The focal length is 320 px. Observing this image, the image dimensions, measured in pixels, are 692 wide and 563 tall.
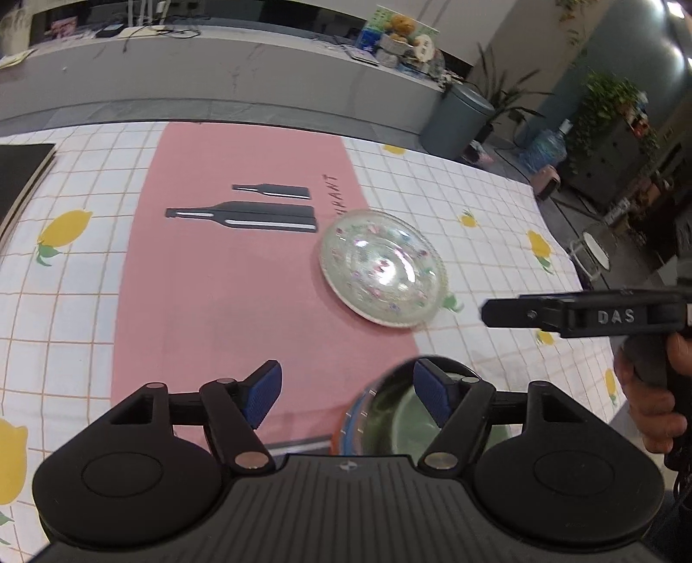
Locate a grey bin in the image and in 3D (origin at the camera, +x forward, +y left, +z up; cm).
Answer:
[456,119], at (136.5, -53.7, 83.1)

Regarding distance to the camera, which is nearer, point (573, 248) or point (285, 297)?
point (285, 297)

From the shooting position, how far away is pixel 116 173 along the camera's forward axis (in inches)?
12.15

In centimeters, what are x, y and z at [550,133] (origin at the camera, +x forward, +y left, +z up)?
(191.7, -156.6, 120.3)

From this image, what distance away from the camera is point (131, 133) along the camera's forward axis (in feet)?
1.166

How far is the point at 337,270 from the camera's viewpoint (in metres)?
0.338

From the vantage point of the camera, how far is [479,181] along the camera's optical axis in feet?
2.062

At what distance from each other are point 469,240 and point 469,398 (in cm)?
43.8

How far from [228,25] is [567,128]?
2391 mm

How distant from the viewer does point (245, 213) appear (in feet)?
1.135

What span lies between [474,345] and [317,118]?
4.410ft

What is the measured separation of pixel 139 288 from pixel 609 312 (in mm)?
346

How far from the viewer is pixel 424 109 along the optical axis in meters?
1.487

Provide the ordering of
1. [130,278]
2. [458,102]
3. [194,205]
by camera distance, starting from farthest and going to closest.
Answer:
[458,102] > [194,205] > [130,278]

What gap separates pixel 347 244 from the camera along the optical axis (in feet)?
1.185

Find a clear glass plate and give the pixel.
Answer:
(383, 269)

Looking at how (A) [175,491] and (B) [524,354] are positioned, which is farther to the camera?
(B) [524,354]

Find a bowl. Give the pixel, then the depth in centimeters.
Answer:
(389,416), 17.9 centimeters

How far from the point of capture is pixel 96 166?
0.301 metres

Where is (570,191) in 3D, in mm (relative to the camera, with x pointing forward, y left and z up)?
(2382, -2072, 907)
